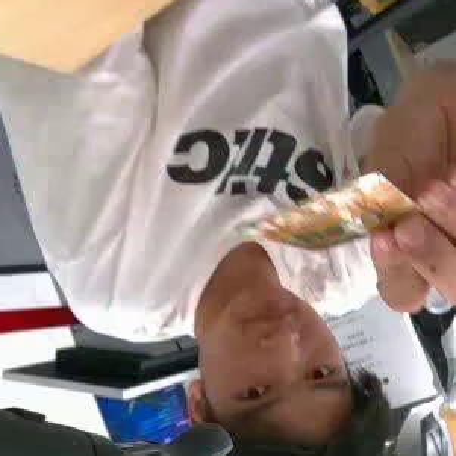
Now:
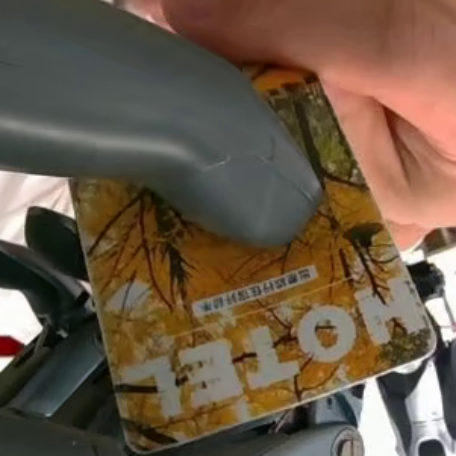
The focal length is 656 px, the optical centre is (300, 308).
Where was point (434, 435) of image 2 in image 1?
out of view
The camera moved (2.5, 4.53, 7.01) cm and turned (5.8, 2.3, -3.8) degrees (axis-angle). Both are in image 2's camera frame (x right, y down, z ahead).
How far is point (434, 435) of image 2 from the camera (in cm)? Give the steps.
Same point in image 1: out of view, so can't triangulate
Depth ≈ 172.5 cm
